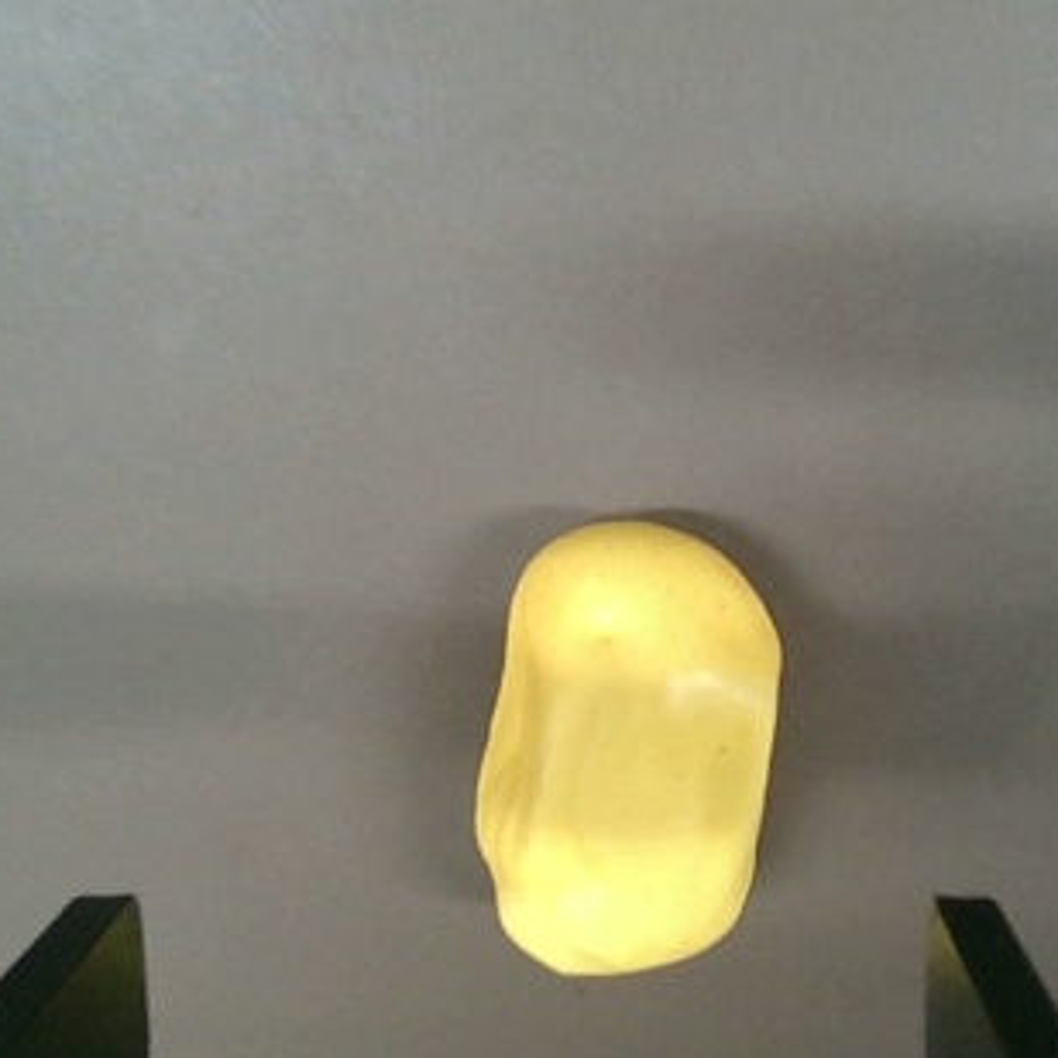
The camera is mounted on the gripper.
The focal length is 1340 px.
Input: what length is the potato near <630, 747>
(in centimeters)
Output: approx. 8.2 cm
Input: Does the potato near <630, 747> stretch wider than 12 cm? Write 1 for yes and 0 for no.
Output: 0
